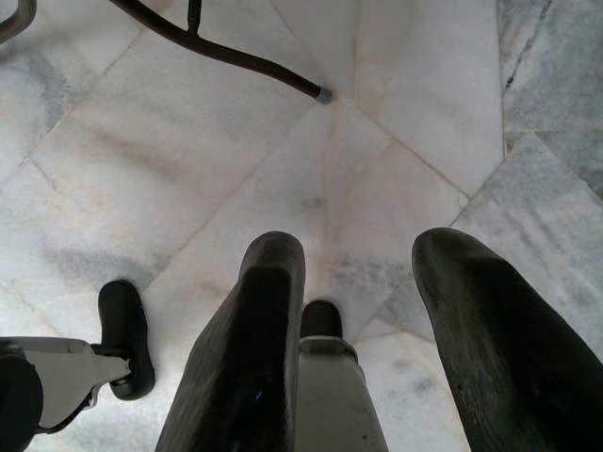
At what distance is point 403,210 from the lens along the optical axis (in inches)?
25.21

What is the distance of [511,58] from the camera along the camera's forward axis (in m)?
0.663

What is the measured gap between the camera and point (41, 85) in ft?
2.201

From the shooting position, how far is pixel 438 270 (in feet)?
0.279

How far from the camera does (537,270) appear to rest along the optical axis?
63.2 centimetres

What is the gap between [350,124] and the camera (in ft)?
2.140

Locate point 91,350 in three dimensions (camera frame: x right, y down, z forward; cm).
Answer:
(-26.2, 16.0, 47.3)

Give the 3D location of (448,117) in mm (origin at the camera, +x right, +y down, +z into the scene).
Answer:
(254, -182, 653)

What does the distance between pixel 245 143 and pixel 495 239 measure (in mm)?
452

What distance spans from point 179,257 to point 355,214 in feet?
1.003

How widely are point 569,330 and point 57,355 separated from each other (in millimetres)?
464

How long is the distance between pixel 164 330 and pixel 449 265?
63.5 cm

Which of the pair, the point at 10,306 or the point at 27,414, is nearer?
the point at 27,414

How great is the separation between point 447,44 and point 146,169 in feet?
1.861

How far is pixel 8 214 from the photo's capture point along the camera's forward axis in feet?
2.155

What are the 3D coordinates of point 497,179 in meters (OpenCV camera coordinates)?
(0.333, -0.074, 0.644)

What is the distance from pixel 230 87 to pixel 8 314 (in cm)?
54.2

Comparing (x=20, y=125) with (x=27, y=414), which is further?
(x=20, y=125)

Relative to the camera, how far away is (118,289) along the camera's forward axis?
63.3 centimetres

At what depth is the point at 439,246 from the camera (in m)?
0.089

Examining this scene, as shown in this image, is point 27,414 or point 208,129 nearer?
point 27,414
